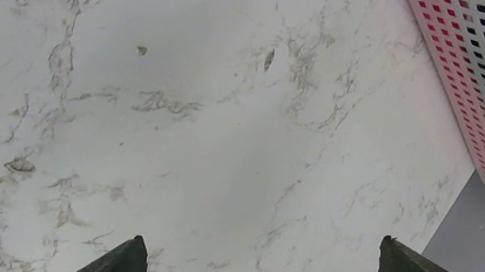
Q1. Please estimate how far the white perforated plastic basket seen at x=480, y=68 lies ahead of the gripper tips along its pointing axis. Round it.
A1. 7 inches.

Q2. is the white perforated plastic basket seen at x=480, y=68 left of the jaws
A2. No.

